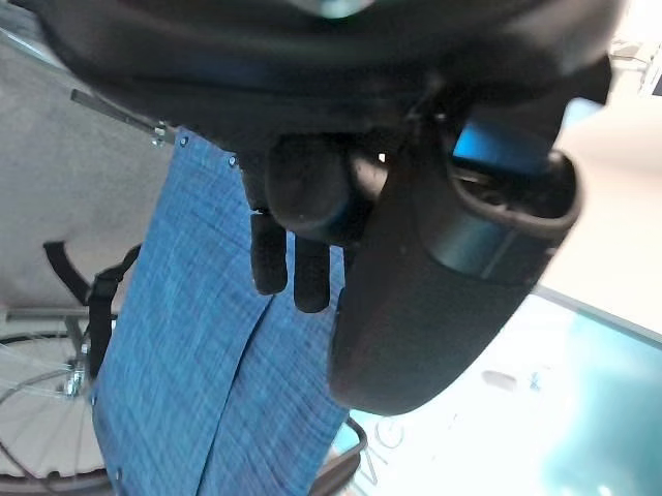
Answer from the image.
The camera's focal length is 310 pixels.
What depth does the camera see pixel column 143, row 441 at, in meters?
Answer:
0.34
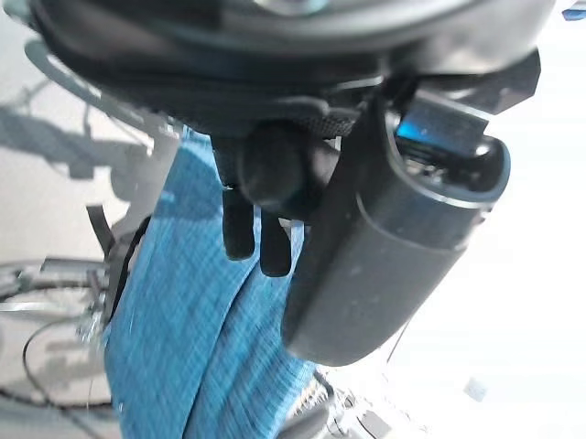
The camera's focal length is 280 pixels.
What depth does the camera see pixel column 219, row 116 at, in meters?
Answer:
0.06
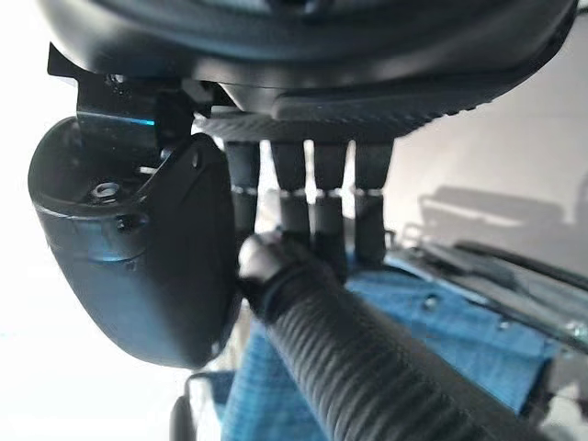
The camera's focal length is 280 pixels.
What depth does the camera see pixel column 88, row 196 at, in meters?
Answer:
0.05
